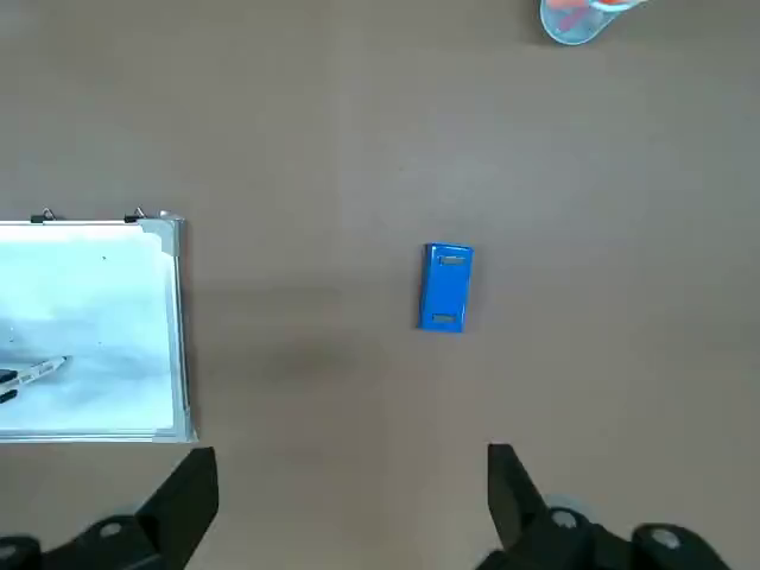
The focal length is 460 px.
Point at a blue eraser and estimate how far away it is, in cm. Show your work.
Position in the image: (447, 267)
Edges: (441, 330), (449, 244)
Size in the image = sqrt((449 - 441)**2 + (330 - 244)**2) = 86 px
Actual size ~ 10.7 cm
Distance = focal length * actual size / size in the image = 460 * 10.7 / 86 = 57.2 cm
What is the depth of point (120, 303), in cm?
59.2
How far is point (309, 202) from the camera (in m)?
0.58
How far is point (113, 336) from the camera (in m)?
0.60
